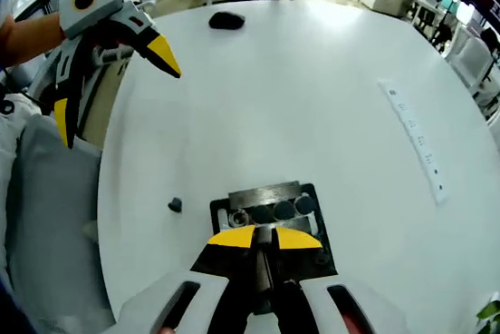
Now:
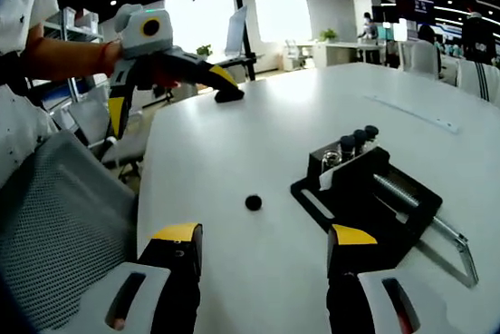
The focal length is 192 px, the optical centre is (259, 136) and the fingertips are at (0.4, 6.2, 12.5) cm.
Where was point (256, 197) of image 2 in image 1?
[179, 200]
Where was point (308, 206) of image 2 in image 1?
[215, 226]
